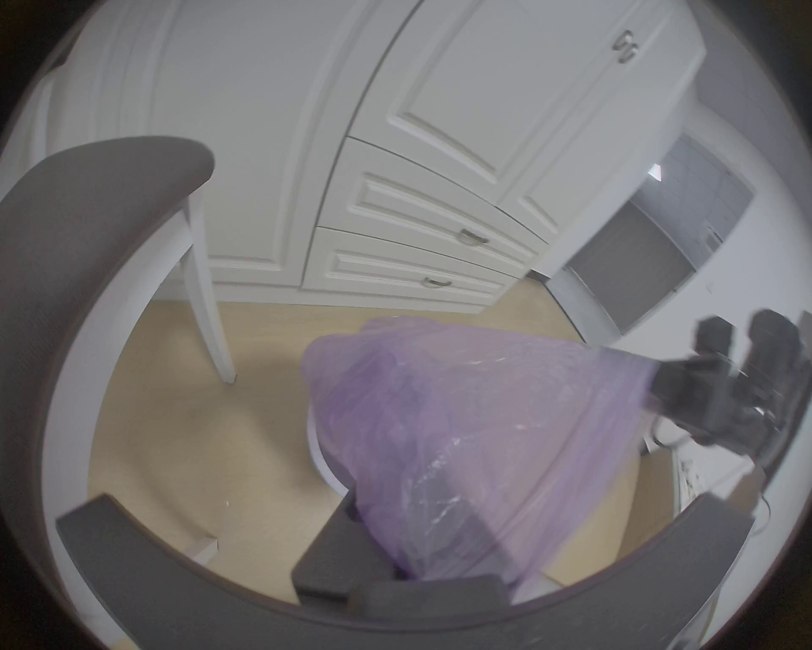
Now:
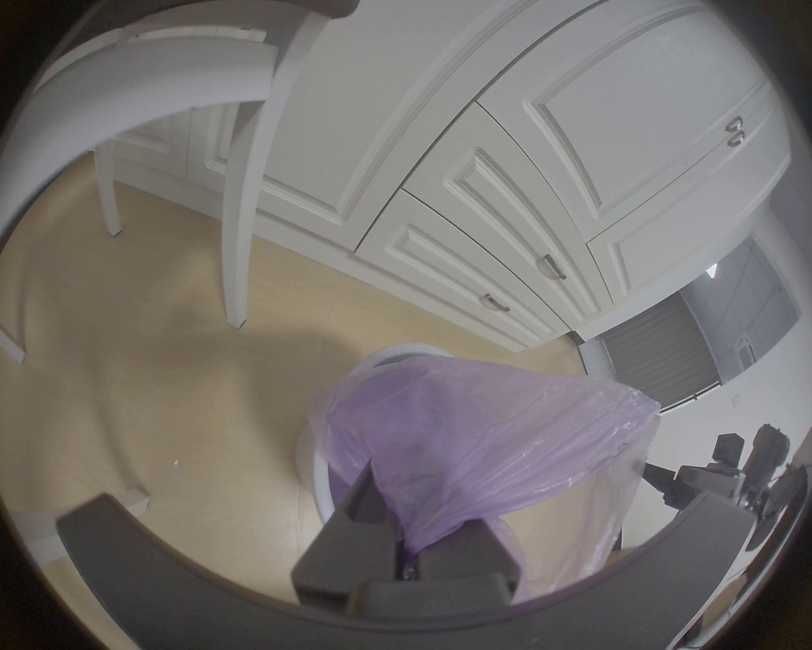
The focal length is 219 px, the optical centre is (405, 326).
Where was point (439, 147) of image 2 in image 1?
[333, 184]
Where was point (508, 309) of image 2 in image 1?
[450, 282]
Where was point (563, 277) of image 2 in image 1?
[486, 240]
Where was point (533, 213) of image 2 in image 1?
[434, 202]
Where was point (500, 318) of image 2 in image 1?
[447, 292]
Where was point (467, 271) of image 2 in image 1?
[400, 267]
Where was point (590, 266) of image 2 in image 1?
[508, 223]
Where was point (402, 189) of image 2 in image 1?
[318, 227]
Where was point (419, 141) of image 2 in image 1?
[315, 186]
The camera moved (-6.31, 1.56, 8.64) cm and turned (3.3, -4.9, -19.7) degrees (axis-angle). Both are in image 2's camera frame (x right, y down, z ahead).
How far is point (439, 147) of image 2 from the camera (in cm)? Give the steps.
In image 1: (333, 184)
Lens distortion: too large to triangulate
Depth by eye ≈ 27.8 cm
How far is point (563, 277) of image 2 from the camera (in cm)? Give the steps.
In image 1: (486, 240)
Lens distortion: too large to triangulate
Depth by eye ≈ 48.2 cm
